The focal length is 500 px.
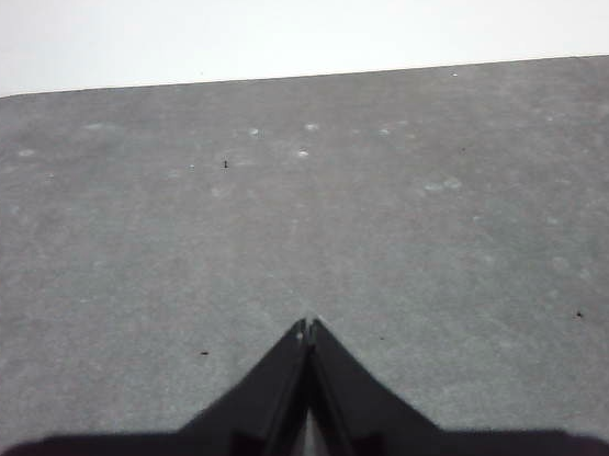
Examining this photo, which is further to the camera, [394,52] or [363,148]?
[394,52]

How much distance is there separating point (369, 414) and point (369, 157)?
1.406 ft

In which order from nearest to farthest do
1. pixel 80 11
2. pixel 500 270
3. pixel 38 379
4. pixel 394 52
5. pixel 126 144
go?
1. pixel 38 379
2. pixel 500 270
3. pixel 126 144
4. pixel 80 11
5. pixel 394 52

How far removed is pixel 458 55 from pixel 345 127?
29.0 centimetres

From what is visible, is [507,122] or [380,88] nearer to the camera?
[507,122]

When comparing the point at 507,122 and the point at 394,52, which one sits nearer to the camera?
the point at 507,122

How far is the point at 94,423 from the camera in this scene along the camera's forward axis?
0.246 meters

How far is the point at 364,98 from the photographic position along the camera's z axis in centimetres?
64.2

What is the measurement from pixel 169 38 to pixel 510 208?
20.29 inches

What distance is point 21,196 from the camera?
1.482 ft

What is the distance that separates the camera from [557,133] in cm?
52.5

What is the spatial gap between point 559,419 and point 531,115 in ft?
1.369

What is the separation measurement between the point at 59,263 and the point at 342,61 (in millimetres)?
510

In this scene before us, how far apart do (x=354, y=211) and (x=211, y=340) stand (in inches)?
6.78

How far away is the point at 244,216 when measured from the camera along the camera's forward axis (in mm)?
409

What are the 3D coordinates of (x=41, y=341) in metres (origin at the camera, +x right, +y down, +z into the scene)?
(-0.155, 0.067, 0.296)

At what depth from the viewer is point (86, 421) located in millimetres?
248

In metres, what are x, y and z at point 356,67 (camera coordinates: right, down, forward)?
(0.076, -0.236, 0.736)

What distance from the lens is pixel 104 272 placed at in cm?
35.2

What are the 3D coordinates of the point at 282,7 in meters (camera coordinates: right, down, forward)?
(-0.030, -0.299, 0.682)

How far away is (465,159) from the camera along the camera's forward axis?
48.1cm

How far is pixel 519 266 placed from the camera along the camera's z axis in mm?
338

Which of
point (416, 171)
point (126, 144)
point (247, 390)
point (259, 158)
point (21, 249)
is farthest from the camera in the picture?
point (126, 144)
